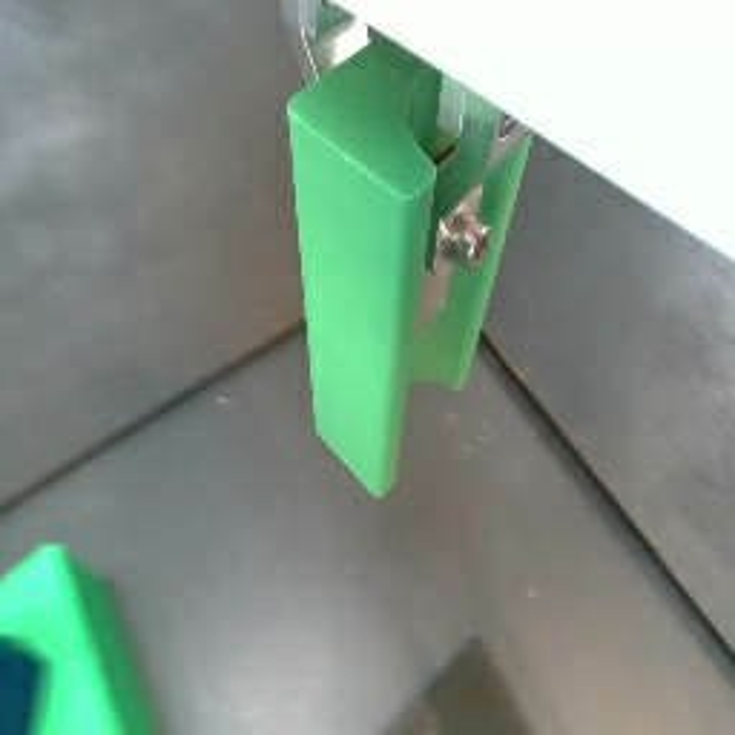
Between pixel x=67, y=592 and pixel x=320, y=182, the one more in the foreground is pixel x=320, y=182.
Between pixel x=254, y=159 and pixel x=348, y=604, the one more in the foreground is pixel x=348, y=604.
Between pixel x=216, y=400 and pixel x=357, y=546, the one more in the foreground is pixel x=357, y=546.
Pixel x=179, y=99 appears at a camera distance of 0.30 m.
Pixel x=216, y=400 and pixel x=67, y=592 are 0.13 m apart.
